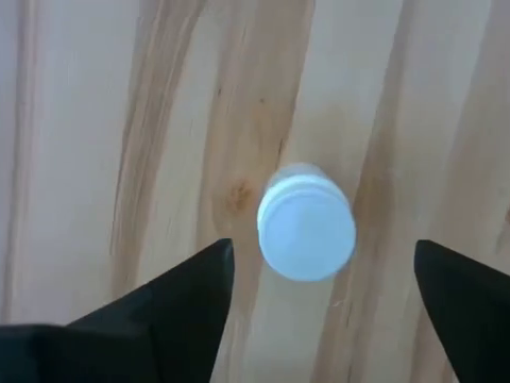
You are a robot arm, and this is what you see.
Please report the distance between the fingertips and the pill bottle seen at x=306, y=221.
14 millimetres.

